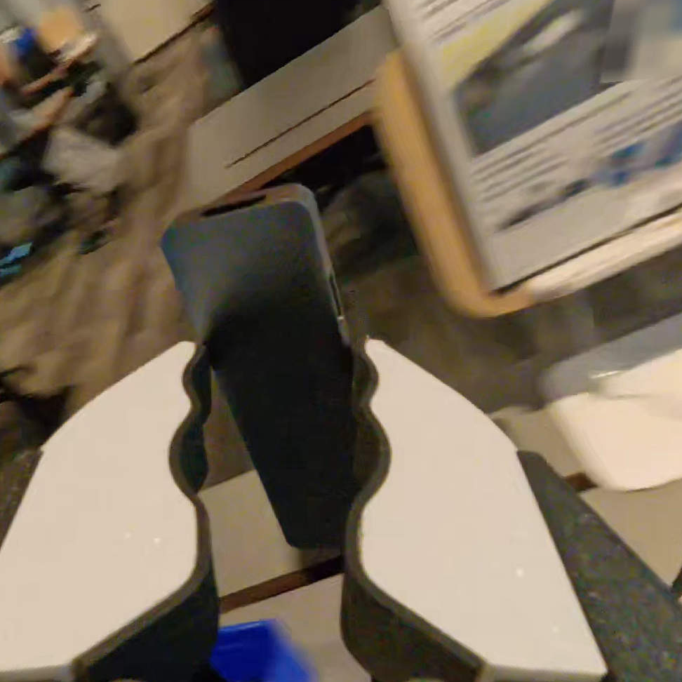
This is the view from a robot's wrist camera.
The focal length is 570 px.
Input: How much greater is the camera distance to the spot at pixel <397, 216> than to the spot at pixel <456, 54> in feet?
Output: 6.8
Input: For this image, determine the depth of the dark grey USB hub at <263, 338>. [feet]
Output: 0.4
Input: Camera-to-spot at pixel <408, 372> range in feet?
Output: 0.4
